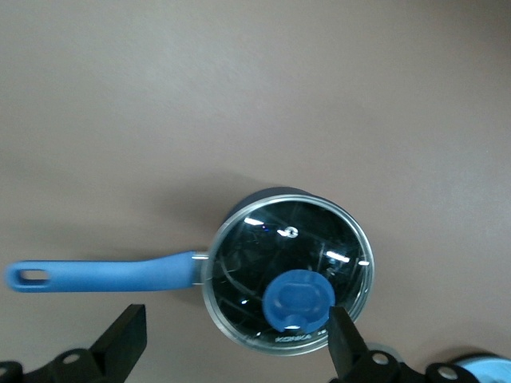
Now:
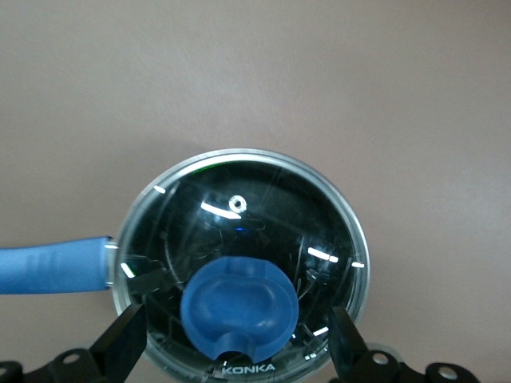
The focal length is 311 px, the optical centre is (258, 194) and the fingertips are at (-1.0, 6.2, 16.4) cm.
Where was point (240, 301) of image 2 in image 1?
[298, 296]
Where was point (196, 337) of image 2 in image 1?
[271, 318]
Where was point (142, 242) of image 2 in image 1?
[226, 257]
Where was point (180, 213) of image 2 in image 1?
[250, 238]
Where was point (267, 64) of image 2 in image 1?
[298, 116]
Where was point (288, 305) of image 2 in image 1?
[328, 298]
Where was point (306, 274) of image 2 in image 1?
[327, 272]
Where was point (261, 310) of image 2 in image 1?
[311, 302]
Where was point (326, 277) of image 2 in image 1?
[341, 274]
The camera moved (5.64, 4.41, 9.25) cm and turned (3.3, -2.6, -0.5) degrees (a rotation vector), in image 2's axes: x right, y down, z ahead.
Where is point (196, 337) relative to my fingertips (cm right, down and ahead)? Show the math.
Match in image 1: (271, 318)
Lens distortion: small
With the camera's turn undone = (271, 318) rotated by (-3.3, 2.6, 0.5) degrees = (284, 340)
Parallax in x = 284 - 196 = 88 px
Pixels from centre = 284 - 258 = 26 px
Depth = (focal length * move right - pixels from centre * move ahead) / parallax = (311 * 5.64 - 26 * 9.25) / 88 = (1754.04 - 240.5) / 88 = 1513.54 / 88 = 17.2 cm
Right of the camera = (x - centre x) * depth / focal length = (196 - 258) * 17.2 / 311 = -3.4 cm
Down from the camera = (y - centre y) * depth / focal length = (337 - 194) * 17.2 / 311 = 7.9 cm
Offset = (right, down, depth) - fingertips = (-3.4, 7.9, 17.2) - (-1.0, 6.2, 16.4) = (-2.4, 1.7, 0.8) cm
Is that point where the fingertips would close? maybe
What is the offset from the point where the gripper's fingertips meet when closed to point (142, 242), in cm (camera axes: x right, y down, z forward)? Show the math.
Match in image 1: (226, 257)
Lens distortion: small
With the camera's turn undone = (226, 257) rotated by (-3.3, 2.6, 0.5) degrees = (239, 275)
Parallax in x = 239 - 142 = 97 px
Pixels from centre = 239 - 258 = -19 px
Depth = (focal length * move right - pixels from centre * move ahead) / parallax = (311 * 5.64 - (-19) * 9.25) / 97 = (1754.04 - (-175.75)) / 97 = 1929.79 / 97 = 19.9 cm
Right of the camera = (x - centre x) * depth / focal length = (142 - 258) * 19.9 / 311 = -7.4 cm
Down from the camera = (y - centre y) * depth / focal length = (242 - 194) * 19.9 / 311 = 3.1 cm
Offset = (right, down, depth) - fingertips = (-7.4, 3.1, 19.9) - (-1.0, 6.2, 16.4) = (-6.4, -3.1, 3.5) cm
Is that point where the fingertips would close? no
